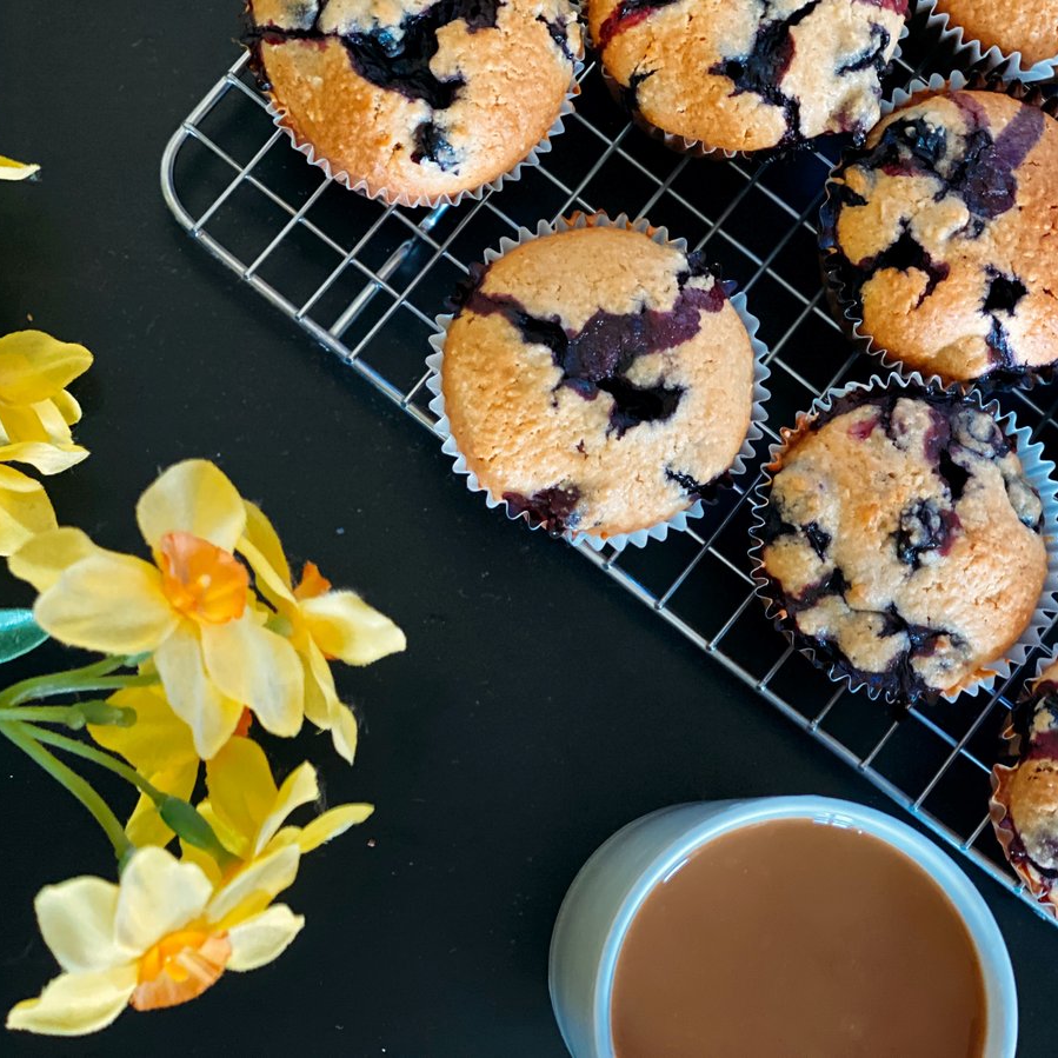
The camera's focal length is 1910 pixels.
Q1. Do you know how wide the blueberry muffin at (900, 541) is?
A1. 0.07 m.

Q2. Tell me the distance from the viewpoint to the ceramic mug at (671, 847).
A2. 0.38 m.

